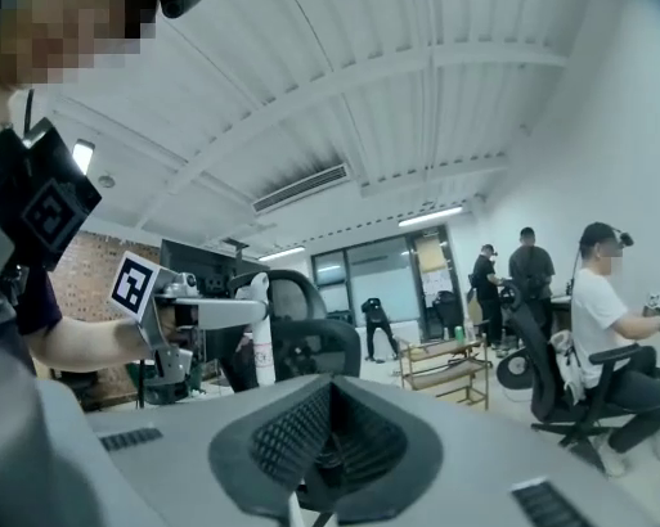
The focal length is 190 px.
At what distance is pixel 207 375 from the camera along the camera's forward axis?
3033mm

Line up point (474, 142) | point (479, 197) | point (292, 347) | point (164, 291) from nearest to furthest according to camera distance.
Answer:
point (164, 291), point (292, 347), point (474, 142), point (479, 197)

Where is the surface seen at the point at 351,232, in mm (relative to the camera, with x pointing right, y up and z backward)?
(531, 774, -4697)

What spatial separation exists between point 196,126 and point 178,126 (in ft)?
0.612

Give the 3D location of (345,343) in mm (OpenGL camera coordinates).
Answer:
(36, -186, -426)

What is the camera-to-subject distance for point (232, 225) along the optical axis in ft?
10.944

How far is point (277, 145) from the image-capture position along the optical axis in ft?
6.542

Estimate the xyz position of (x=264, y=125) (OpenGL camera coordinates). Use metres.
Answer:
(-0.582, 1.238, -1.498)

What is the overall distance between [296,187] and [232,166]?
854mm

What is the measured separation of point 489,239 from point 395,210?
2.052 m

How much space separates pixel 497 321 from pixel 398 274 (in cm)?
242.0

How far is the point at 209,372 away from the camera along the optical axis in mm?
3095

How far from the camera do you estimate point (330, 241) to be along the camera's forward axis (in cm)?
486.4

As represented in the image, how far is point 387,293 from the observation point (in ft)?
14.500

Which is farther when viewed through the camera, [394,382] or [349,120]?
[394,382]

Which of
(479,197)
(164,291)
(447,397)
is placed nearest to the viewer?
(164,291)

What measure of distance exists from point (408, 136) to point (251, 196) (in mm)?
2329

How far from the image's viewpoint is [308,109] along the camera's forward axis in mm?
1612

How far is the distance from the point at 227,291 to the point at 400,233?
12.921 feet

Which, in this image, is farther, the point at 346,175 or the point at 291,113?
the point at 346,175

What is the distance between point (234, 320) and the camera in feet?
0.682

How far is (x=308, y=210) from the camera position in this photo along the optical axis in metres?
3.473

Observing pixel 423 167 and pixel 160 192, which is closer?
pixel 160 192
